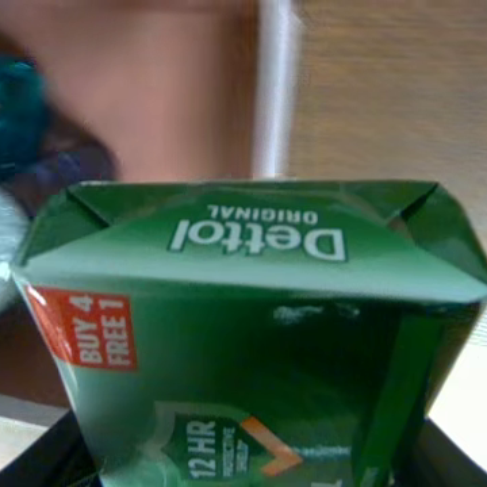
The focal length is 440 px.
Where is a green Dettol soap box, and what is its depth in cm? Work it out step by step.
Pixel: (256, 309)
Endpoints: (45, 337), (468, 332)
Size in the image = √((468 − 45)² + (337 − 332)²) = 423 px
True size ≈ 5.0 cm
Depth = focal length × true size / size in the image = 440 × 5.0 / 423 = 5.2 cm
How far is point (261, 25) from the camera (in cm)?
21.6
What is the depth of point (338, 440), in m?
0.061
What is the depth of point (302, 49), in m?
0.217
